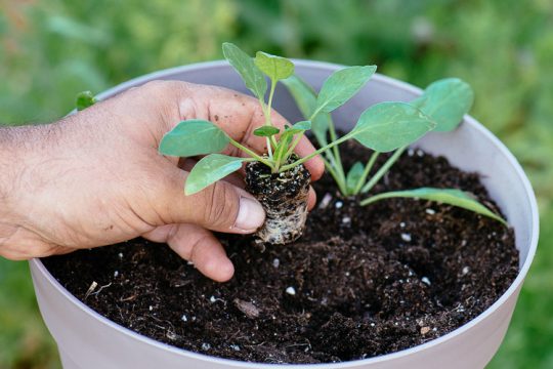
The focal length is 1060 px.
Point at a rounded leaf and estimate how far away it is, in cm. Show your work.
Position in the image: (390, 126)
Edges: (348, 133), (431, 120)
Size in pixels = sqrt((431 - 348)**2 + (133 - 120)**2) = 84 px
Real size ~ 4.9 cm
Distance from the camera = focal length * real size / size in pixels = 1060 * 4.9 / 84 = 61.8 cm
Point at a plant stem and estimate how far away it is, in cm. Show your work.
Position in the image: (315, 153)
Edges: (280, 170), (350, 134)
Size in pixels = sqrt((350 - 280)**2 + (170 - 134)**2) = 79 px
Real size ~ 4.7 cm
Distance from the camera = focal length * real size / size in pixels = 1060 * 4.7 / 79 = 63.1 cm
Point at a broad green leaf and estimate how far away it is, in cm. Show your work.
Position in the image: (440, 198)
Edges: (363, 200), (506, 221)
Size in pixels = sqrt((506 - 363)**2 + (221 - 200)**2) = 145 px
Real size ~ 9.5 cm
Distance from the camera = focal length * real size / size in pixels = 1060 * 9.5 / 145 = 69.4 cm
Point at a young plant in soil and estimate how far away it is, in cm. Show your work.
Position in the image: (280, 156)
Edges: (161, 152), (419, 109)
Size in pixels = sqrt((419 - 161)**2 + (152 - 109)**2) = 262 px
Real size ~ 15.6 cm
Distance from the camera = focal length * real size / size in pixels = 1060 * 15.6 / 262 = 63.1 cm
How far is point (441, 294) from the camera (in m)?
0.691
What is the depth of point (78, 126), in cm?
64.4
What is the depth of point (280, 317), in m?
0.666
